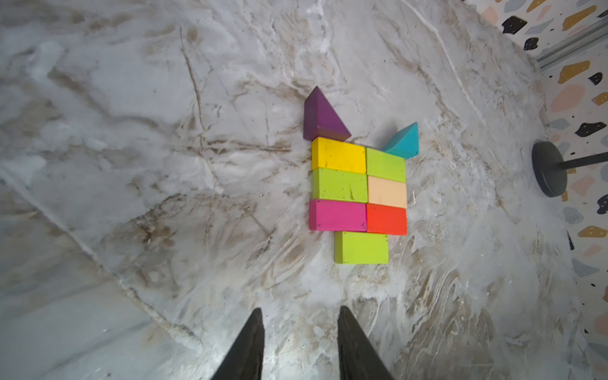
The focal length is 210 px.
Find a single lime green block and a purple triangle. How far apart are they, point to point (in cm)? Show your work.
Single lime green block: at (362, 247), depth ≈ 21.8 cm
Purple triangle: at (320, 115), depth ≈ 20.3 cm
Gap in the image plane ≈ 12.8 cm
Depth gap = 21.8 − 20.3 = 1.5 cm
Total distance = √(gap in the image plane² + depth gap²) = √(12.8² + 1.5²) = 12.9 cm
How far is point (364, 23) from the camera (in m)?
0.293
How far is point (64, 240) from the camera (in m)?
0.139
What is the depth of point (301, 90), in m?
0.233
